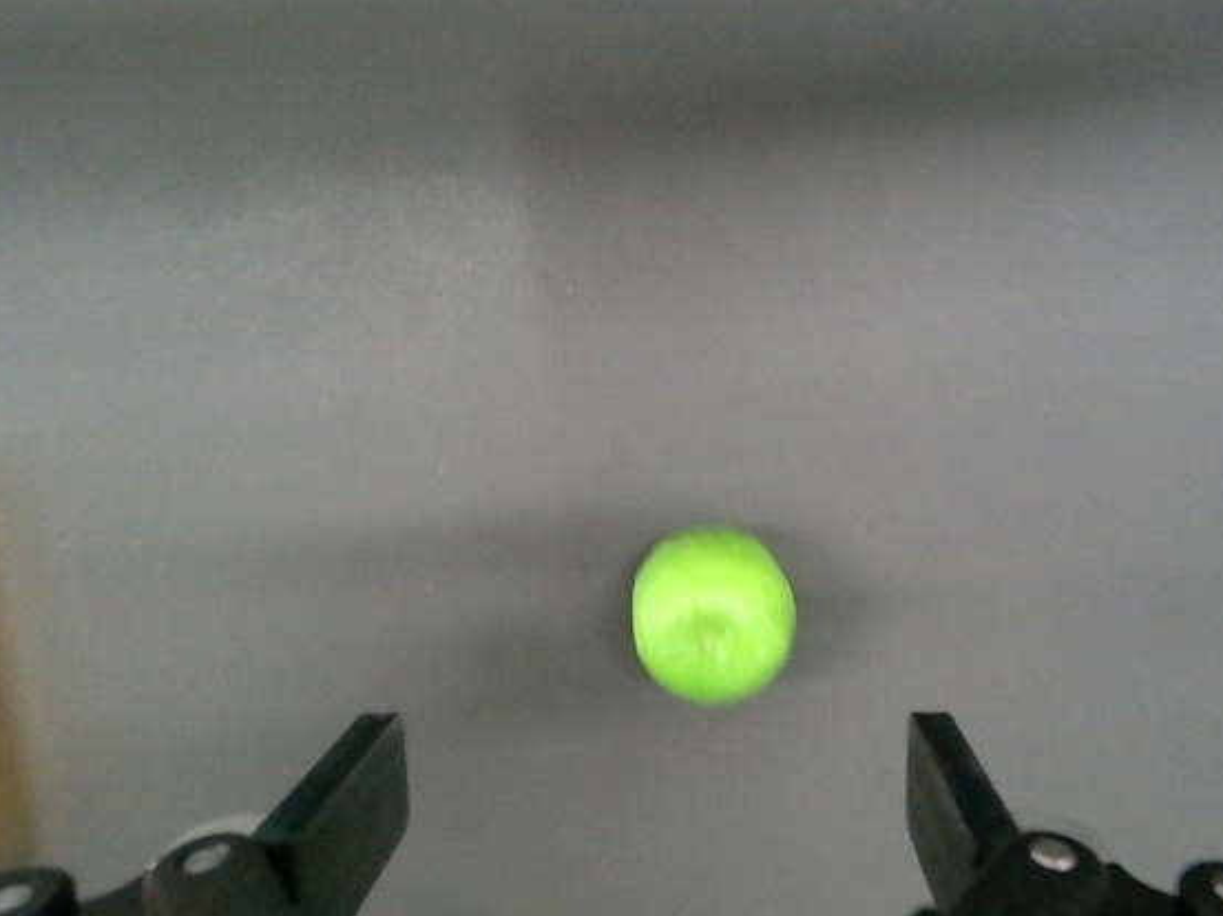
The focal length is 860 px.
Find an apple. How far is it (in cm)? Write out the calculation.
Pixel: (713, 611)
Edges: (714, 527), (714, 704)
Size in the image = 704 - 527 = 177 px
Actual size ≈ 7.8 cm
Distance = focal length * actual size / size in the image = 860 * 7.8 / 177 = 37.9 cm
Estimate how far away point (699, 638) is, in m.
0.36
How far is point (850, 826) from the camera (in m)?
0.45
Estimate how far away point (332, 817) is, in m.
0.12
